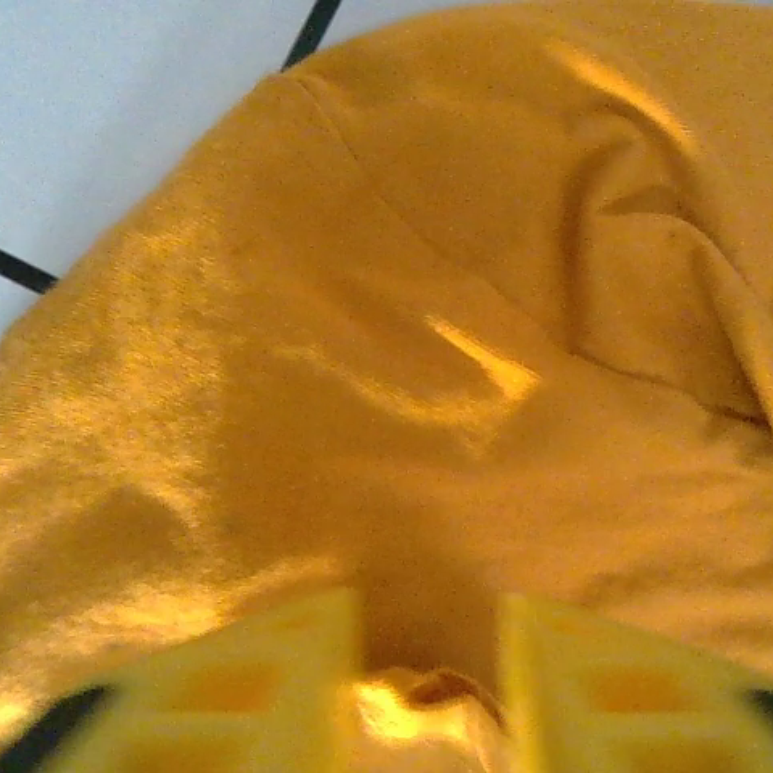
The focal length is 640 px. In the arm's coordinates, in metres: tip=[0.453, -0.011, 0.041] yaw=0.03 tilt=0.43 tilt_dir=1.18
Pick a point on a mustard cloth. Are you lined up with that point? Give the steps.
Mustard cloth: at (419, 698)
Spot straight below the gripper: (405, 568)
Error right in the image: about 0.002 m
Error up in the image: about -0.025 m
Image right, in the arm's axes = (cos(yaw), sin(yaw)) = (cos(0.03), sin(0.03)) = (1.000, 0.030)
Image up, in the arm's axes = (-sin(yaw), cos(yaw)) = (-0.030, 1.000)
Move = error right * image right + error up * image up = 0.002 * (1.000, 0.030) + (-0.025) * (-0.030, 1.000) = (0.003, -0.025) m
New position = tip + move = (0.453, -0.011) + (0.003, -0.025) = (0.456, -0.036) m
Length of the move = sqrt(0.003^2 + (-0.025)^2) = 0.025 m
Lined up (within 0.02 m)? 0.025 >= 0.02, so no
